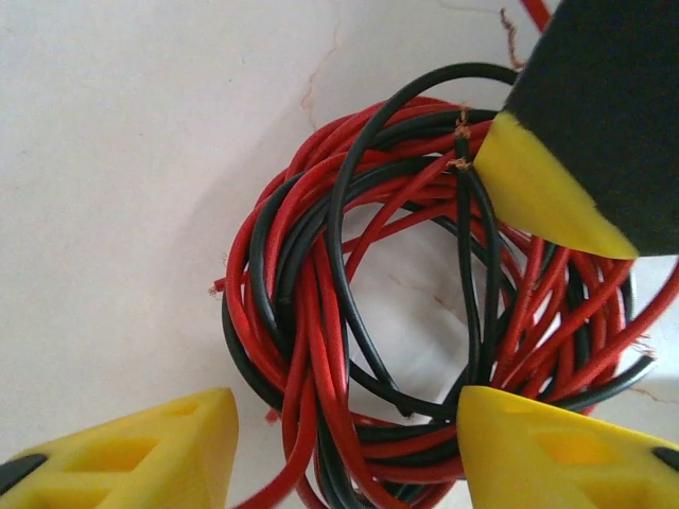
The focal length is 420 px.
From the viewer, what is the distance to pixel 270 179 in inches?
5.15

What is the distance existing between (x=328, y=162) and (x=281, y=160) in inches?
1.45

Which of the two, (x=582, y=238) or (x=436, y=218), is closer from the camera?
(x=582, y=238)

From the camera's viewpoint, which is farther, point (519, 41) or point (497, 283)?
point (519, 41)

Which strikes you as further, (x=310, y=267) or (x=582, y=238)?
(x=310, y=267)

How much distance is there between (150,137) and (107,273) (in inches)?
1.70

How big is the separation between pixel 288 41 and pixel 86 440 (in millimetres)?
122

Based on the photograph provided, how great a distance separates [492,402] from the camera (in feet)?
0.265

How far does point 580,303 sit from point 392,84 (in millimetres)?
88

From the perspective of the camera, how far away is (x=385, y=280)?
0.133m

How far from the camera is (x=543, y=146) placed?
2.75 inches

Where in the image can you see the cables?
(318,318)

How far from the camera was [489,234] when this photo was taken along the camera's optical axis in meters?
0.101

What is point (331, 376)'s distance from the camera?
88mm

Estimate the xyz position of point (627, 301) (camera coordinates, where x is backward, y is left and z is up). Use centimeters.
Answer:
(-10.8, -7.5, -1.3)

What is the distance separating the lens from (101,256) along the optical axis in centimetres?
12.4

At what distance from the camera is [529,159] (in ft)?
0.240

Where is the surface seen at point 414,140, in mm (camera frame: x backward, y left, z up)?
(-106, -19, 29)
